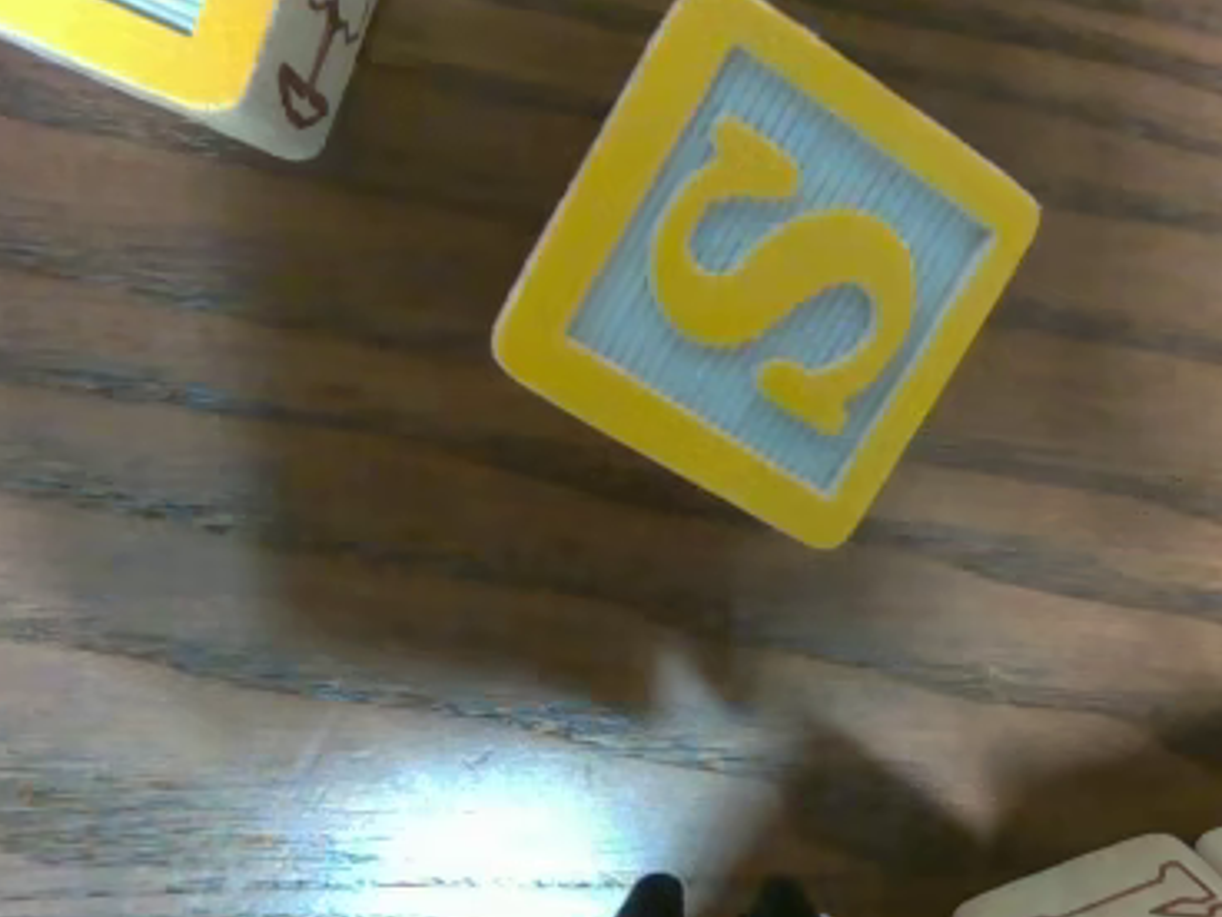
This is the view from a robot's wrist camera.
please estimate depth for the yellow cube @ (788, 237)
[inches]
about 2.9 in
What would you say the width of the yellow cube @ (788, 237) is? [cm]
about 2.9 cm
